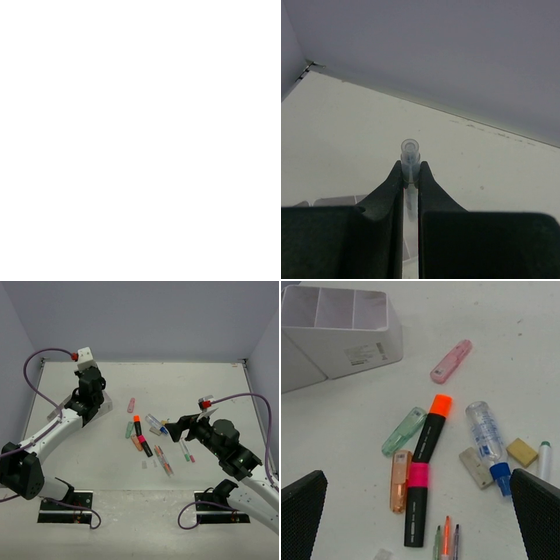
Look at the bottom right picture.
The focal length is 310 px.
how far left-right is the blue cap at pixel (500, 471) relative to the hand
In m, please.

The TCP must translate sideways to align with the blue cap at pixel (500, 471), by 0.094 meters to the right.

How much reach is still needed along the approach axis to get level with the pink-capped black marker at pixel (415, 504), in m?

The approach depth from the fingertips to the pink-capped black marker at pixel (415, 504) is about 0.099 meters.

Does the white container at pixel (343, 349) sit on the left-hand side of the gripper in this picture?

yes

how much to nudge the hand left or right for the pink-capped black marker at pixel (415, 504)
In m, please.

With respect to the gripper tips, the lateral displacement of the pink-capped black marker at pixel (415, 504) is 0.006 meters to the left.

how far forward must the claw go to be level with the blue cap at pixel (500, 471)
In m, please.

The fingertips would come level with the blue cap at pixel (500, 471) after a forward move of 0.117 meters.

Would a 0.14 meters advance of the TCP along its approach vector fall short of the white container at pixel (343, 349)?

yes

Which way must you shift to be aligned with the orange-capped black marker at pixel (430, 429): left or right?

The orange-capped black marker at pixel (430, 429) is positioned to the gripper's right.

